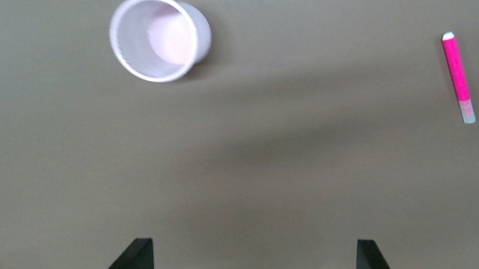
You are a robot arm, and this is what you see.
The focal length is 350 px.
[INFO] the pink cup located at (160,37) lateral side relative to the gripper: Left.
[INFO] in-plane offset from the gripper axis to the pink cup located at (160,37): 5.5 inches left, 5.5 inches up.
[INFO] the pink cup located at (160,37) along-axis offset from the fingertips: 11.4 inches.
